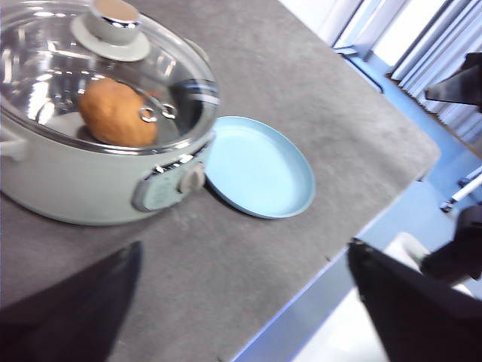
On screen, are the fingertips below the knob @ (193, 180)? yes
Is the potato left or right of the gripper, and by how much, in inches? 5.6 left
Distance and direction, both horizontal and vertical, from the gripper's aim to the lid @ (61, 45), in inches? 8.0 left, then 3.1 up
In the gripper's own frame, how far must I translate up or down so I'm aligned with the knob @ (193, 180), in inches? 2.2 down
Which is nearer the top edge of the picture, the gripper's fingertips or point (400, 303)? the gripper's fingertips
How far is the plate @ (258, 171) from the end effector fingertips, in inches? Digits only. 16.2
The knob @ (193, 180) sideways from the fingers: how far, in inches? 2.3 left
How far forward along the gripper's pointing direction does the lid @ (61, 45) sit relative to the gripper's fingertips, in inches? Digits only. 11.5
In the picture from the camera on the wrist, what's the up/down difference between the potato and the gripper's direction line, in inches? 0.8 up
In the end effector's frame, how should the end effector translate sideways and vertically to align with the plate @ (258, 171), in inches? 0.8 right, then 4.1 down
